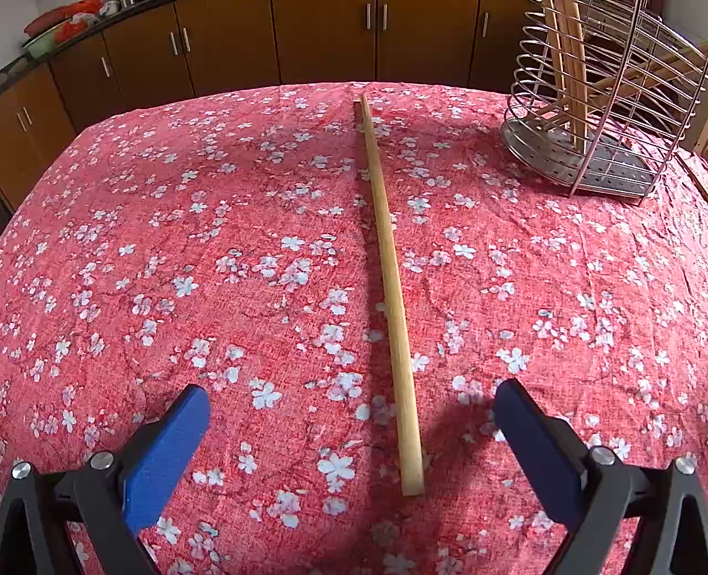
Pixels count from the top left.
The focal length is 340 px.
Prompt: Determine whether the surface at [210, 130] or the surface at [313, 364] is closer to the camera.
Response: The surface at [313, 364].

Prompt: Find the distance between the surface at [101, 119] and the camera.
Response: ~1177 mm.

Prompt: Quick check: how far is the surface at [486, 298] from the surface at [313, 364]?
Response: ~77 mm.

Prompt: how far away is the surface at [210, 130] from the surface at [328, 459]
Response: ~242 mm.

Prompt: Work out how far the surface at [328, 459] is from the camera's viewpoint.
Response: ~102 mm.

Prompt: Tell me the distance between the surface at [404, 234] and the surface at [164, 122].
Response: ~248 mm.

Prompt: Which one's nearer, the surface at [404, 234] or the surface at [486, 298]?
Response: The surface at [486, 298].

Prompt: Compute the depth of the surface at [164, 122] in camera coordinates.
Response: ~248 mm.

